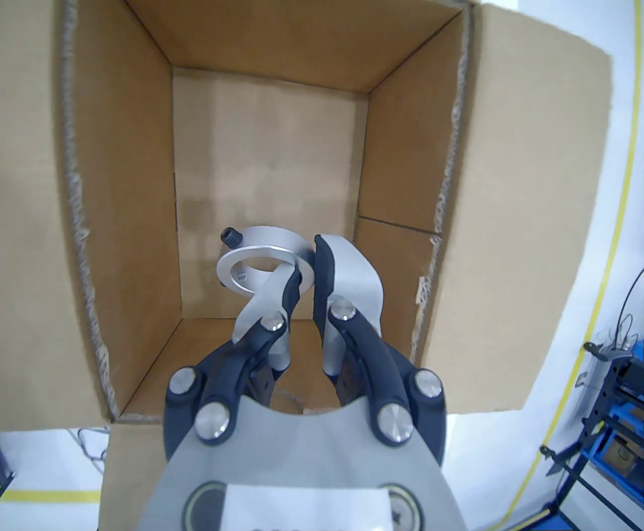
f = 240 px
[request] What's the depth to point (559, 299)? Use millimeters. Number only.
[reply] 179
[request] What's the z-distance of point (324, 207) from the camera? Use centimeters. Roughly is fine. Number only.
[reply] 30
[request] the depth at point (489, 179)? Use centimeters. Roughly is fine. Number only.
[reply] 15
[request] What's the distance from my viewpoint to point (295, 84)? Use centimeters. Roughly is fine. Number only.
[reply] 26
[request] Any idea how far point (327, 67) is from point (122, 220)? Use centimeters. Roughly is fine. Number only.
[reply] 23
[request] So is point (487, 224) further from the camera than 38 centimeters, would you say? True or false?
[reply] false
